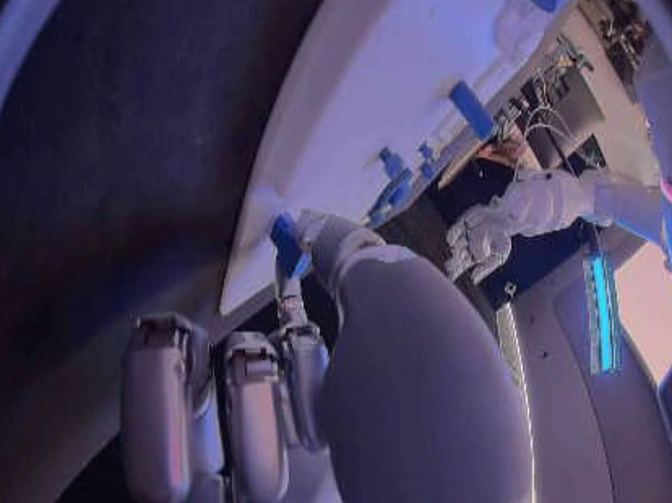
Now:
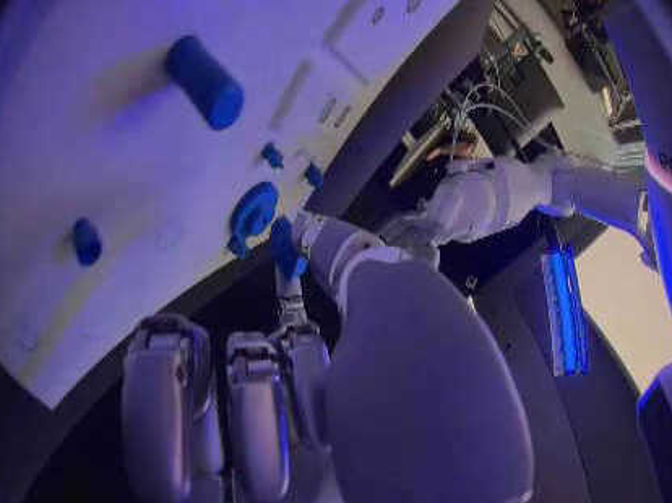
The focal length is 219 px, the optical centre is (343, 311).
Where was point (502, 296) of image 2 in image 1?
[541, 302]
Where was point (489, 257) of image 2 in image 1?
[530, 262]
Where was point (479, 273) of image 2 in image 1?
[520, 280]
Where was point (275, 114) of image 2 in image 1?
[436, 126]
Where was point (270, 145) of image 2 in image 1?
[424, 145]
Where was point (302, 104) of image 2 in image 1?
[451, 123]
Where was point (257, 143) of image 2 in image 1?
[420, 142]
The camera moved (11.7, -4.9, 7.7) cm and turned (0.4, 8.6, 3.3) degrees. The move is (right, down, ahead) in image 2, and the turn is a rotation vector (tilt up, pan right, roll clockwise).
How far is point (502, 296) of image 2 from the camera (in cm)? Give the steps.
Match in image 1: (541, 302)
Lens distortion: too large to triangulate
Depth by eye: about 205.3 cm
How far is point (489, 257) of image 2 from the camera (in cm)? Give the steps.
Match in image 1: (530, 262)
Lens distortion: too large to triangulate
Depth by eye: about 233.3 cm
